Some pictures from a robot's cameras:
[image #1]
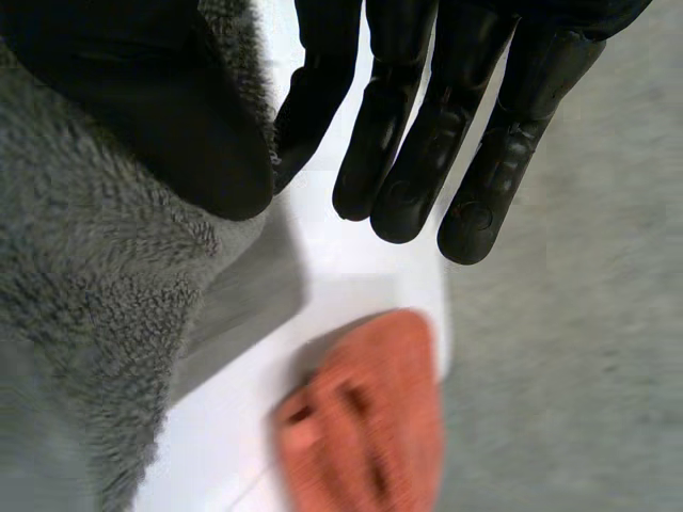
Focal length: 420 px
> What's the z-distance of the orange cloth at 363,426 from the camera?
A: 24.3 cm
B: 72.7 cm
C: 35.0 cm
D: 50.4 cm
A
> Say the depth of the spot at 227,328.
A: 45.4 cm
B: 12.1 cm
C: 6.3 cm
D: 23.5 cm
D
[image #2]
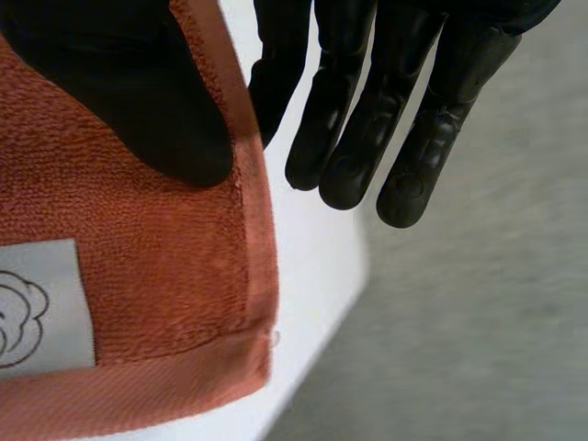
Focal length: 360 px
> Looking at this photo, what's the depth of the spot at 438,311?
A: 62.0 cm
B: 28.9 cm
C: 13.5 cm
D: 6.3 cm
A
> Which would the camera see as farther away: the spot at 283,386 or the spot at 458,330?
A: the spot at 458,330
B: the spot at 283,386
A
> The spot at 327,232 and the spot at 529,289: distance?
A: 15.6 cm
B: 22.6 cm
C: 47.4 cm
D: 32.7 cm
D
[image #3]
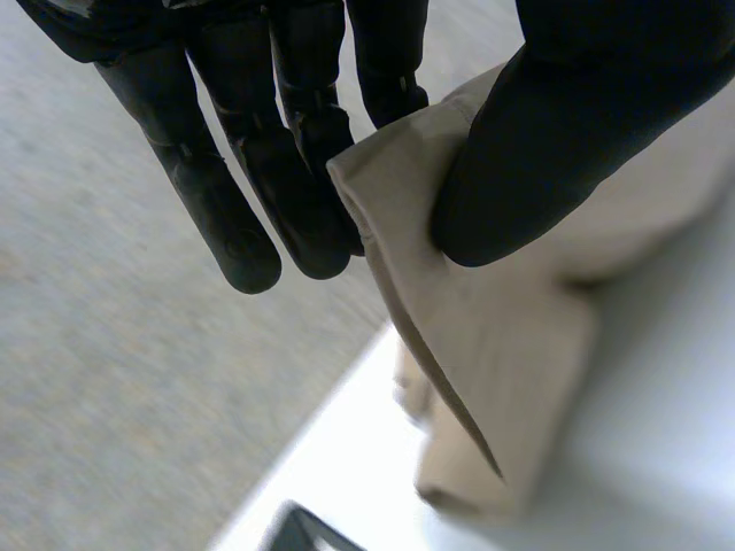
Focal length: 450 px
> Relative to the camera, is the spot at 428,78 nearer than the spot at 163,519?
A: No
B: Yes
A
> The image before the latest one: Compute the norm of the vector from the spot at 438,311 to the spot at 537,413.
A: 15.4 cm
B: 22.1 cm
B
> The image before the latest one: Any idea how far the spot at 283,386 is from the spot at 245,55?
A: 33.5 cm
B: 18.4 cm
A
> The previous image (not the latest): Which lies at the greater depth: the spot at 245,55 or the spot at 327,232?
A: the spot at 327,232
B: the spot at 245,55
A
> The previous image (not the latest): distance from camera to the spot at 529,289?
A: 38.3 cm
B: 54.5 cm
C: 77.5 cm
B
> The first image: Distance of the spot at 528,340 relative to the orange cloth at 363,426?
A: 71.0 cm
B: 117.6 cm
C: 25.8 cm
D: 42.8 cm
D
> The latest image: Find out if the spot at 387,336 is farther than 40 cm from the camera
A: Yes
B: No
A
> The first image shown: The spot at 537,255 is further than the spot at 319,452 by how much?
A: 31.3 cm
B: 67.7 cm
A
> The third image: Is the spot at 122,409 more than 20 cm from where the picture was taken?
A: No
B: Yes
B
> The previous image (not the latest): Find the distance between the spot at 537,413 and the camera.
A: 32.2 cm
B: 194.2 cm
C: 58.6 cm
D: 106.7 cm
C
